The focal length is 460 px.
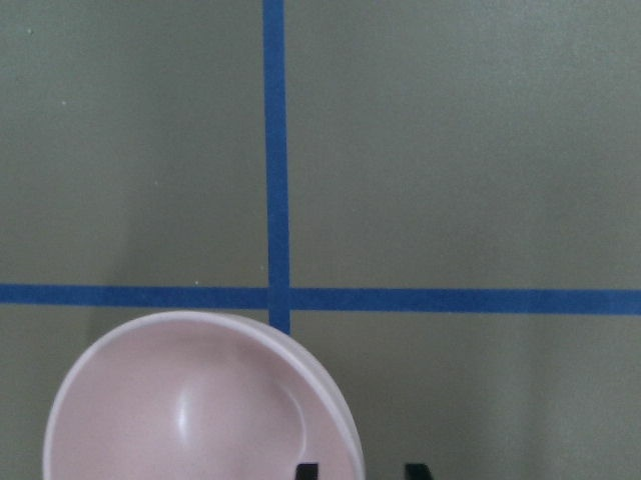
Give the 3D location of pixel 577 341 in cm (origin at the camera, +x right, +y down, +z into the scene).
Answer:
(10.5, 4.2, 18.8)

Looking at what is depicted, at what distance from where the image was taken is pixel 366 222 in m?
0.204

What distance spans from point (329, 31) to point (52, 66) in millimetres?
142

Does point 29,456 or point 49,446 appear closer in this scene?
point 49,446

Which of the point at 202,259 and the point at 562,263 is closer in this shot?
the point at 562,263

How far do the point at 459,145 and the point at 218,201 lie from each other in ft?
0.363

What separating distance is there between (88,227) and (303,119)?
11.9 centimetres

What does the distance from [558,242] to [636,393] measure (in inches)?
2.64

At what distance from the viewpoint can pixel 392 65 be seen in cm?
20.3

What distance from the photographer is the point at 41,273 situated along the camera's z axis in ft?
0.761

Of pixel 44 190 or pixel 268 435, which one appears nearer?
pixel 268 435

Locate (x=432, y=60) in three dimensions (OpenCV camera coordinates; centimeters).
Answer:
(4.8, -7.7, 20.0)

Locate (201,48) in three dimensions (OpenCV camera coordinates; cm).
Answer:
(-5.6, -9.0, 21.9)

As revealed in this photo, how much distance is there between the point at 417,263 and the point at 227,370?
0.095 metres

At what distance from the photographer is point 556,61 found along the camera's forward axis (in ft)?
0.627

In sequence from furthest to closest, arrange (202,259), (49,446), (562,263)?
(202,259) > (562,263) > (49,446)

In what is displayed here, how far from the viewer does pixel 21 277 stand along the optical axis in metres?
0.234

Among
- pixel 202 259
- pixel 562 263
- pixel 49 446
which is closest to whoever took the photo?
pixel 49 446

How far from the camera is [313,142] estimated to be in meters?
0.209

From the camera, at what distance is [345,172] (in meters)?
0.206

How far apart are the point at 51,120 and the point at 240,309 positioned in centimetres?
13.7

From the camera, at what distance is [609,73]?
0.188m

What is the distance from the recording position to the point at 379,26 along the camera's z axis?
0.671 feet
